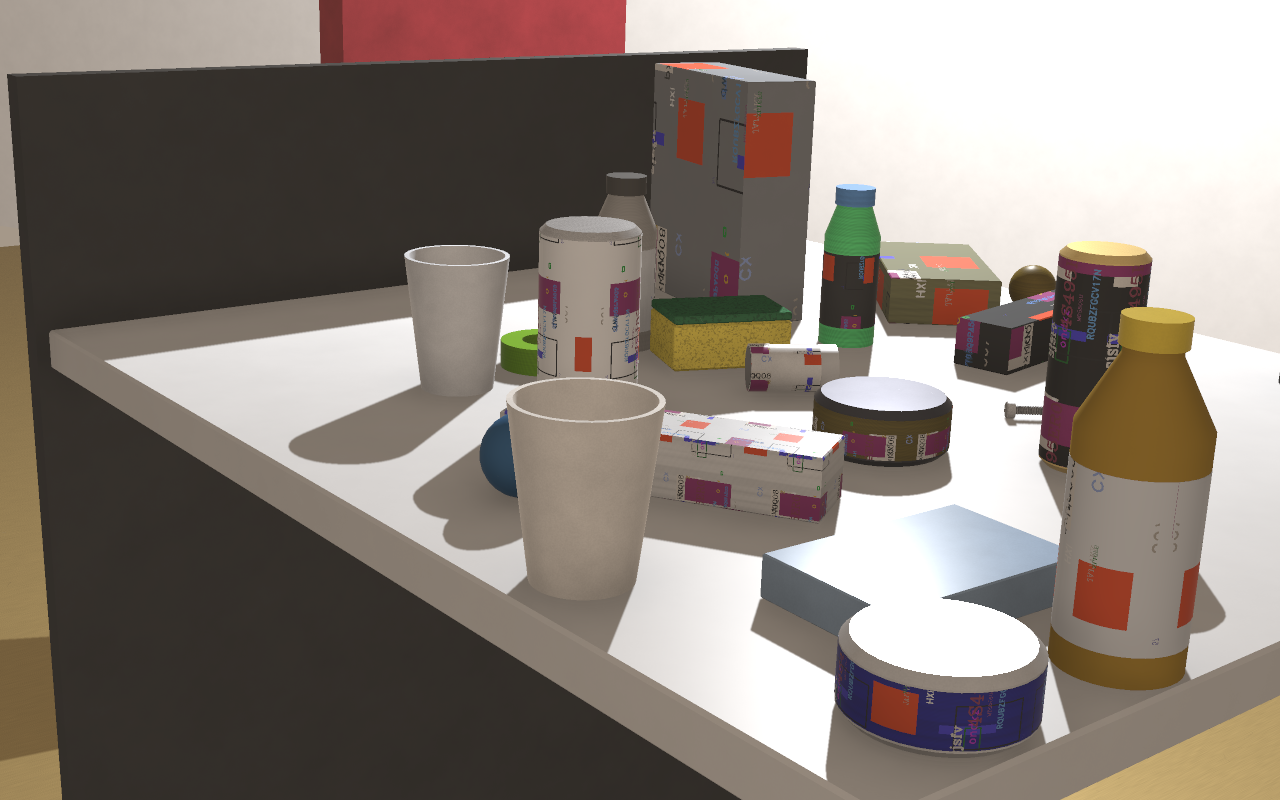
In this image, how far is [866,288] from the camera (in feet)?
4.122

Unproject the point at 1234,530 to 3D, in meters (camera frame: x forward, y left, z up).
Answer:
(0.907, -0.326, -0.072)

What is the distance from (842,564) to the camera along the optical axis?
780 mm

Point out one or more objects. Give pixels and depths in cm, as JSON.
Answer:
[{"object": "ball", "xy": [1030, 282], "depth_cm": 138.2}, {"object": "bottle", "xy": [1134, 512], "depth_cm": 69.1}]

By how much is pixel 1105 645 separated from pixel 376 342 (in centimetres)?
67.8

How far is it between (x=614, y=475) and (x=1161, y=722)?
0.864ft

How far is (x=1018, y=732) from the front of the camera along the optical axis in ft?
2.141

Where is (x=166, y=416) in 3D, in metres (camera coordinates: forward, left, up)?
(1.087, 0.311, -0.011)

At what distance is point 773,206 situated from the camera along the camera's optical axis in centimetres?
130.7

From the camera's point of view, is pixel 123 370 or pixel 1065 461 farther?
pixel 123 370

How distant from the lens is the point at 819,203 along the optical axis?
4.133m

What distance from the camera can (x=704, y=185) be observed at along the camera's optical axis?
53.04 inches

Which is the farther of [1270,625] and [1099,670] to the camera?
[1270,625]

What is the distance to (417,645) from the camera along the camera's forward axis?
1.532 metres

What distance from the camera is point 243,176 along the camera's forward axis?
1.312m

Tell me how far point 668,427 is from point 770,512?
7.6 centimetres

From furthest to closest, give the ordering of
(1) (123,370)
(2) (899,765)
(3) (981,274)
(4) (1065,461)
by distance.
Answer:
(3) (981,274) > (1) (123,370) > (4) (1065,461) > (2) (899,765)

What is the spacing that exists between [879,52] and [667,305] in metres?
2.926
